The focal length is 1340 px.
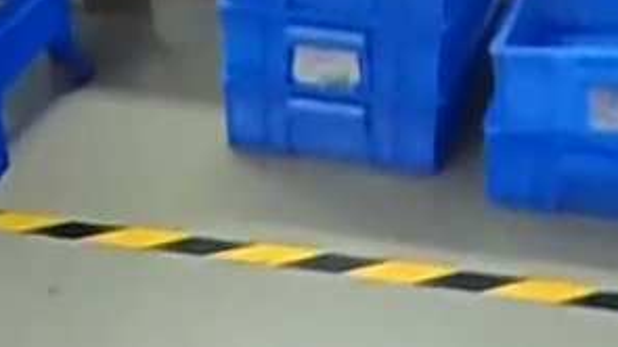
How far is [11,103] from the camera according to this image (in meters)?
1.625

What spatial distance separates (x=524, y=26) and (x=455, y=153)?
0.541 ft

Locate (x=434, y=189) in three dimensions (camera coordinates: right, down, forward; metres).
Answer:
(0.147, 0.019, 1.582)

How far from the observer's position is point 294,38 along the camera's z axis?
147.3cm

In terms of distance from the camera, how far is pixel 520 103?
1471 millimetres

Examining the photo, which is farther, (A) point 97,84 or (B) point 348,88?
(A) point 97,84

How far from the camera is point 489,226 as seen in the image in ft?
4.895

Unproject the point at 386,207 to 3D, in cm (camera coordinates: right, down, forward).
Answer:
(8.8, 3.9, 152.5)

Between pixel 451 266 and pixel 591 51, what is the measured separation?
0.279m

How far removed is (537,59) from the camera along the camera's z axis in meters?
1.450

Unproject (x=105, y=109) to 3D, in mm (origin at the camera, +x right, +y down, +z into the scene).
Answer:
(-294, -92, 1942)

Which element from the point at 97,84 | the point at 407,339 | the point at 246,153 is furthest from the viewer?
the point at 97,84

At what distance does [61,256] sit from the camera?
1657 millimetres

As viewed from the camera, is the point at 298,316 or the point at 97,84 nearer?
the point at 298,316

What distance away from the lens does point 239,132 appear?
1.588 metres

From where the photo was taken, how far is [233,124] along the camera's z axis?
156.1cm

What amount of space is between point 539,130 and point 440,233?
15.7cm

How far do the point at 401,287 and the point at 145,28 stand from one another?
2.204 feet

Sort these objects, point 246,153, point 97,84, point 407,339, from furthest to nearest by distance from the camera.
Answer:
point 97,84, point 246,153, point 407,339

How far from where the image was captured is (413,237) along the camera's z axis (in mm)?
1515

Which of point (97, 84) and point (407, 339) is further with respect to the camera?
point (97, 84)

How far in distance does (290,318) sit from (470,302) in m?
0.199

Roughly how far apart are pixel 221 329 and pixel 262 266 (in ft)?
0.283
